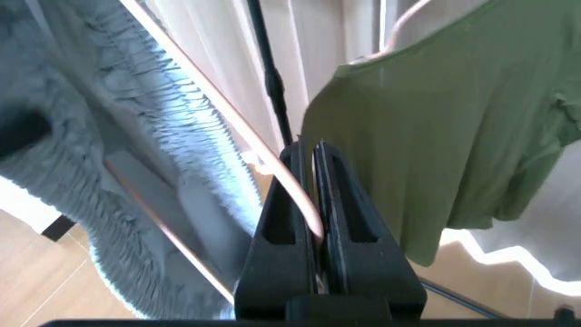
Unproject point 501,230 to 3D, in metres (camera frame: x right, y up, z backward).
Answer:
(0.660, -0.202, -0.905)

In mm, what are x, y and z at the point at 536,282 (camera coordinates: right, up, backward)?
(798, -379, -937)

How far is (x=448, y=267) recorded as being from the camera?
1.011m

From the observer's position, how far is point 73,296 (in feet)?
4.344

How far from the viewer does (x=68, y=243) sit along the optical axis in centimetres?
151.0

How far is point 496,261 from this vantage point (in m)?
0.991

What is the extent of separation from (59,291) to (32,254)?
1.135 feet

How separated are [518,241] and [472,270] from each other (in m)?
0.173

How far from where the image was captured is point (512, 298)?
0.929 meters

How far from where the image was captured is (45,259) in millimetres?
1483

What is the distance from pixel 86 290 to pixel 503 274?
169.5 centimetres

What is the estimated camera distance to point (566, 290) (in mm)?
909

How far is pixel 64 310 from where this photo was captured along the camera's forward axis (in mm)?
1291

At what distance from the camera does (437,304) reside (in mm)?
967

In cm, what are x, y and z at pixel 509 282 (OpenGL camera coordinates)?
(72.0, -38.5, -95.1)
